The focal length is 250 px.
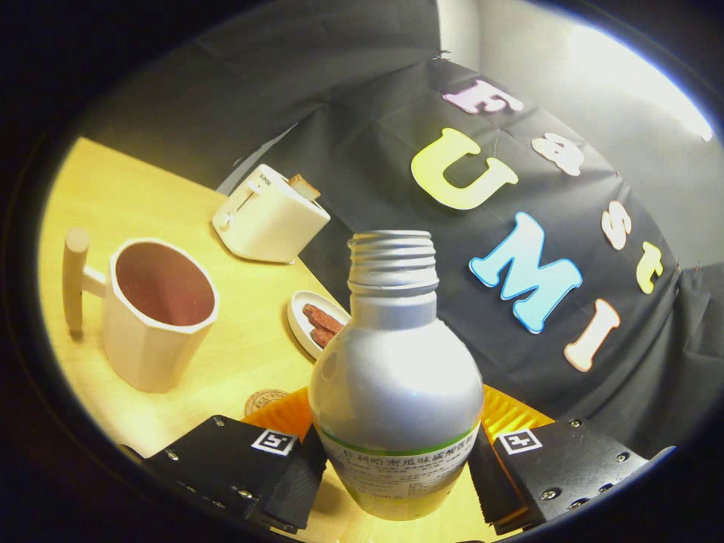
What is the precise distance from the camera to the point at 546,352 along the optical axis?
22.08 inches

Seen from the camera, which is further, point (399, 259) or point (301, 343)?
point (301, 343)

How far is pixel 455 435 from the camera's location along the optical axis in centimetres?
6.1

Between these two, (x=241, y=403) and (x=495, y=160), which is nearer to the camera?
(x=241, y=403)

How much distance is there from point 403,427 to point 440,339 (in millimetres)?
36

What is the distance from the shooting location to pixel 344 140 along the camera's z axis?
2.523 feet

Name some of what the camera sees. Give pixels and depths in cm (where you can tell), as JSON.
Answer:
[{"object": "bottle", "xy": [396, 377], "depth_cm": 6.7}, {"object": "cup", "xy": [154, 313]}, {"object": "coaster", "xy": [264, 400]}]

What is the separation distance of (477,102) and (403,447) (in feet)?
3.83

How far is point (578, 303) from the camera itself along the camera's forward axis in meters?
0.56

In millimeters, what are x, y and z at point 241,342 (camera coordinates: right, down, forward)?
(-149, 94, 263)

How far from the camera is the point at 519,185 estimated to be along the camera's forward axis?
2.093 ft

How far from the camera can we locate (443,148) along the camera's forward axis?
2.274ft

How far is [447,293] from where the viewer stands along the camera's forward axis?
2.127 ft

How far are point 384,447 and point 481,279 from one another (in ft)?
2.17

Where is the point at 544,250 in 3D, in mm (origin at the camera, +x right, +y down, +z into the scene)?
(548, -81, 602)

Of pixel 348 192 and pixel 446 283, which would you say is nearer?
pixel 446 283

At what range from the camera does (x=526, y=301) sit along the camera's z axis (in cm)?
59.8

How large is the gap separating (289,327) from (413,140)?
2.497ft
